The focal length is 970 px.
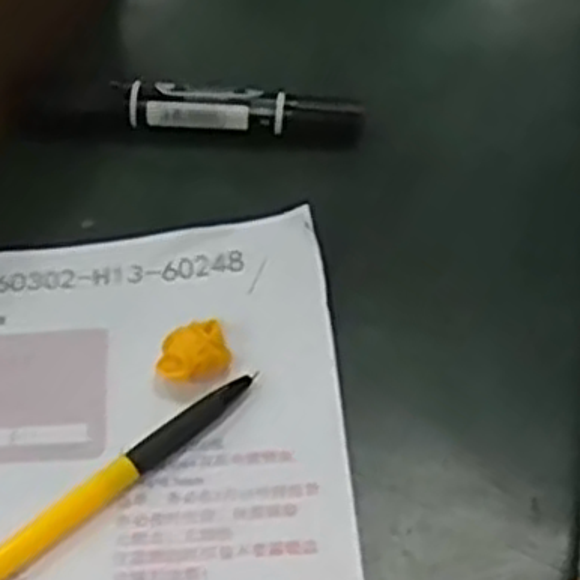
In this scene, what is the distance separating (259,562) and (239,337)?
0.283ft

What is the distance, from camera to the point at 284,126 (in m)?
0.403

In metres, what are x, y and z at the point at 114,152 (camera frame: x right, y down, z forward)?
(-0.072, -0.056, 0.398)

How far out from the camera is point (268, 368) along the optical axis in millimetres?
336

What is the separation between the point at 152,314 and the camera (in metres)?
0.351

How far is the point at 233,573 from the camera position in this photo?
288 millimetres

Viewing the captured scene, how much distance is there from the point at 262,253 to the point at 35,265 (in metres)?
0.087

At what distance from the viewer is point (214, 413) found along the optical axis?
319 millimetres

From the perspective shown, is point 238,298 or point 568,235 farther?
point 568,235

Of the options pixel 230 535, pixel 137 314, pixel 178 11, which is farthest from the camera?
pixel 178 11

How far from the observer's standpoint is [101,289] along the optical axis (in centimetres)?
35.9

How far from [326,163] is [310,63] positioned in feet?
0.260

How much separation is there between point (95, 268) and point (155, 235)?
0.026m

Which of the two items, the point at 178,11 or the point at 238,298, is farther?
the point at 178,11

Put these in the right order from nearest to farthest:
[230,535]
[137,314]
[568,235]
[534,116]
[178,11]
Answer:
[230,535] → [137,314] → [568,235] → [534,116] → [178,11]

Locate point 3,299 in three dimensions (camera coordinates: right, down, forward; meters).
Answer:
(-0.106, 0.004, 0.355)

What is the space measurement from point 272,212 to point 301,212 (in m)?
0.012

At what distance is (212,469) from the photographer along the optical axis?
0.312 metres

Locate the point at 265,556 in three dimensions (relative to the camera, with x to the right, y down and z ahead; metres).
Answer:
(-0.008, 0.081, 0.292)

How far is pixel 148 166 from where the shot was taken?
39.4 centimetres

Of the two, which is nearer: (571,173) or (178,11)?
(571,173)

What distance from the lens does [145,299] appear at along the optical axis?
35.6 cm

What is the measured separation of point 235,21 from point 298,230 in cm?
16.3
